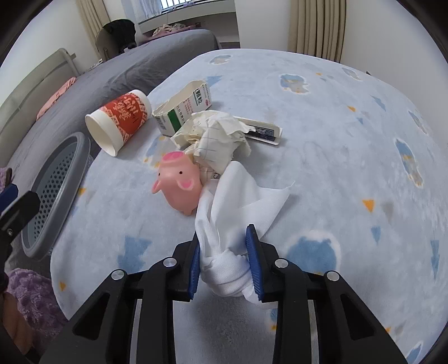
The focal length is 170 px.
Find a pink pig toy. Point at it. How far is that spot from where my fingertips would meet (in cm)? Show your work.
Where the fingertips would meet: pixel (226, 238), depth: about 12.9 cm
Pink pig toy: pixel (179, 182), depth: about 11.5 cm
Forward = object depth - fingertip depth = 11.5 - 12.9 = -1.4 cm
Right of the fingertips: about -3.2 cm
Down from the fingertips: about -4.2 cm
Straight-line distance = sqrt(forward^2 + right^2 + down^2) = sqrt((-1.4)^2 + (-3.2)^2 + (-4.2)^2) = 5.5 cm
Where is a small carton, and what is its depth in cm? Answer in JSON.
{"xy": [193, 97], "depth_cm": 18.6}
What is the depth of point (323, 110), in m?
0.195
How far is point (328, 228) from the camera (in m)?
0.122
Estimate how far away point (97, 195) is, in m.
0.170
